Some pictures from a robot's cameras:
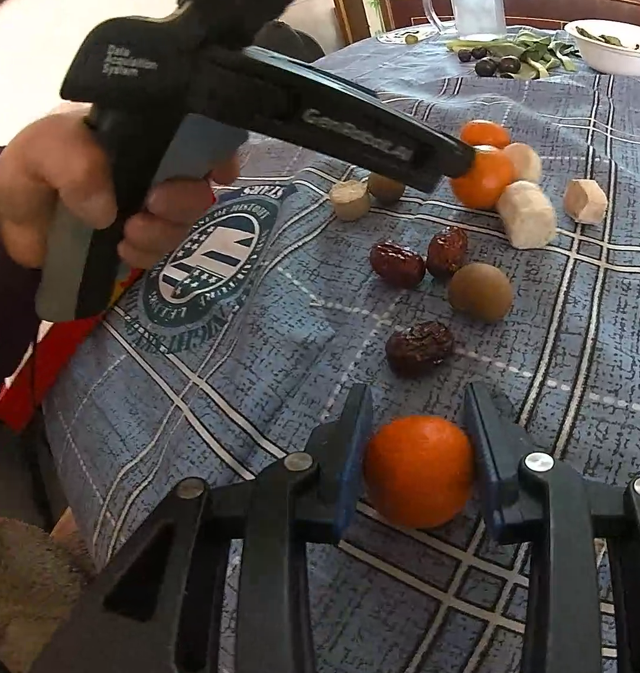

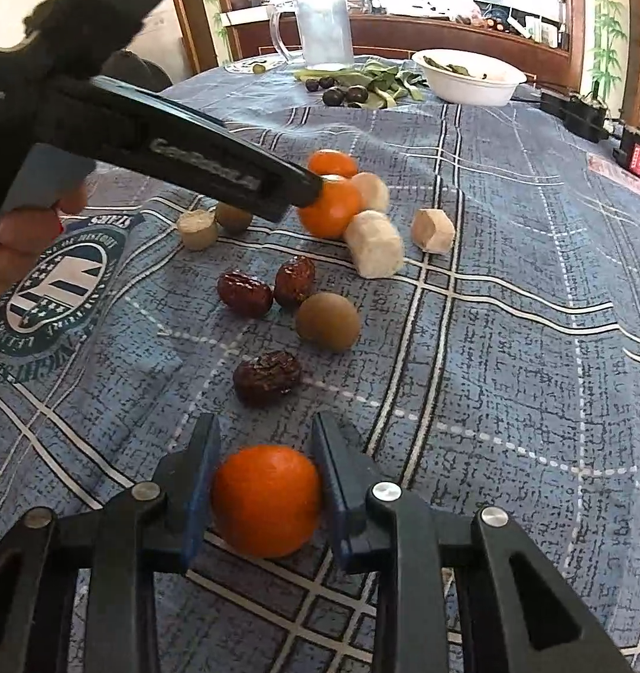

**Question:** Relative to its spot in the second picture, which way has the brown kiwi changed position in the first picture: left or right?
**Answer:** right

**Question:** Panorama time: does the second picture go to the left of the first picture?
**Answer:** no

